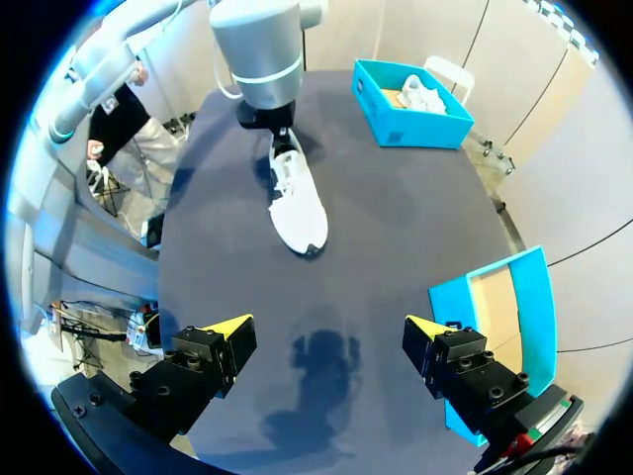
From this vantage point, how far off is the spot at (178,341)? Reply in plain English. About 6.1 centimetres.
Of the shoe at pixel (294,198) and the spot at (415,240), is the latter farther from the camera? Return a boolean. True
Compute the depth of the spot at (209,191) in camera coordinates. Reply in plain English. 48.2 centimetres or so.
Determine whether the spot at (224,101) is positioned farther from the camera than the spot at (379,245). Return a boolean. True
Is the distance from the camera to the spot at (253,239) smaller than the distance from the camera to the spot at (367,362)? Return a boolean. False
